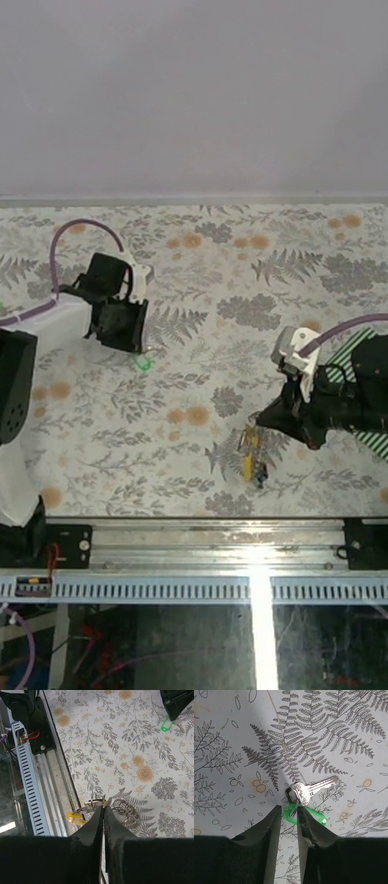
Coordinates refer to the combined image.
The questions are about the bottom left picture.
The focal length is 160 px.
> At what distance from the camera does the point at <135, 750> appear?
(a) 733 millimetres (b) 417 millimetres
(b) 417 millimetres
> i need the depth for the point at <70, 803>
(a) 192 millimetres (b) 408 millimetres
(b) 408 millimetres
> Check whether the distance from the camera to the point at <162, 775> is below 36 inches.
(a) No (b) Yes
(b) Yes
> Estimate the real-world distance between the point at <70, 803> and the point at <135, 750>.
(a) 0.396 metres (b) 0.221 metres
(b) 0.221 metres
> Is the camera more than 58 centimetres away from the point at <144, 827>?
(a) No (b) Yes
(a) No
